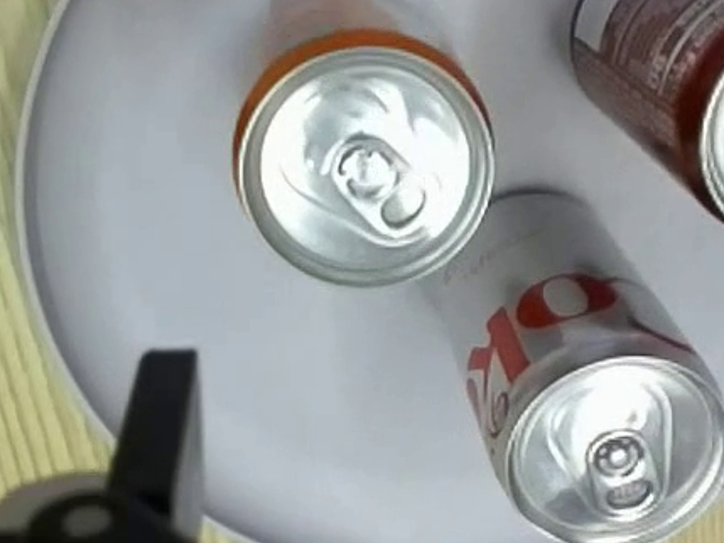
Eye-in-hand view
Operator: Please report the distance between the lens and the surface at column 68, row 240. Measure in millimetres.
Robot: 363 millimetres
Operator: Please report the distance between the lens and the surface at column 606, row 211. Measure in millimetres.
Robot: 381 millimetres
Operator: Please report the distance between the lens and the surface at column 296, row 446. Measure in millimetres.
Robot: 404 millimetres
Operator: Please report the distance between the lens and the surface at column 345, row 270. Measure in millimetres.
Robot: 266 millimetres
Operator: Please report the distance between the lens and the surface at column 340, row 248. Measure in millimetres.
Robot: 263 millimetres
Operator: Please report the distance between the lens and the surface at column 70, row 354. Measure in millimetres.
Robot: 373 millimetres
